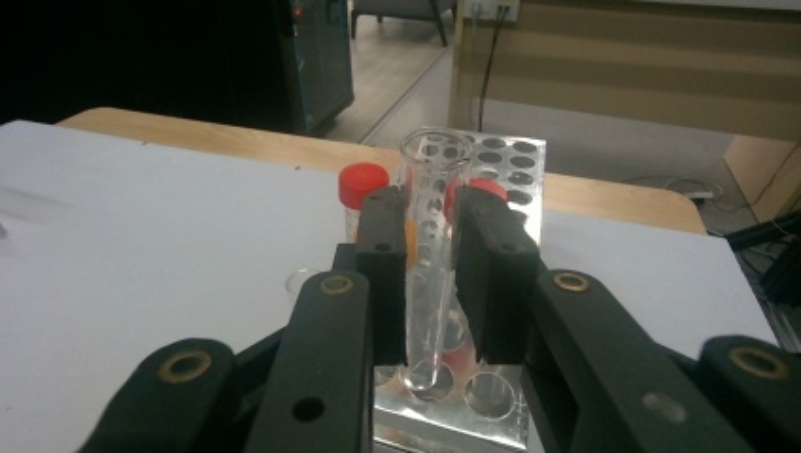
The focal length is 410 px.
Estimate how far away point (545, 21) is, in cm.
124.0
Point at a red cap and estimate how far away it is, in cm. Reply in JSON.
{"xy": [363, 176], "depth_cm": 16.8}
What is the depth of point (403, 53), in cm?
303.3
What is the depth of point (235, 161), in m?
0.443
